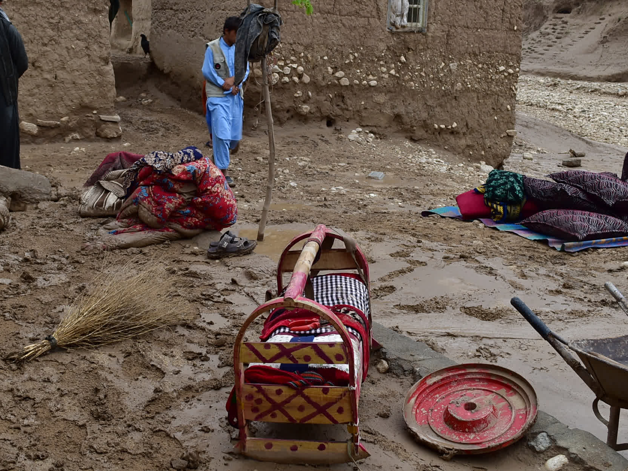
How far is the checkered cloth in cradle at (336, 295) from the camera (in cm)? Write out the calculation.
Opposite edges: (311, 283), (369, 298)
Physical span ≈ 25.0 cm
Apparent span = √((369 − 311)² + (298 − 283)²) = 60 px
Focal length ≈ 810 px
Depth = focal length × physical span / apparent span = 810 × 25.0 / 60 = 337.5 cm
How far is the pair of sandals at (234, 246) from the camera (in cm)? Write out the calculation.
Opposite edges: (207, 250), (256, 243)
Physical span ≈ 30.6 cm
Apparent span = √((256 − 207)² + (250 − 243)²) = 49 px
Depth = focal length × physical span / apparent span = 810 × 30.6 / 49 = 505.8 cm
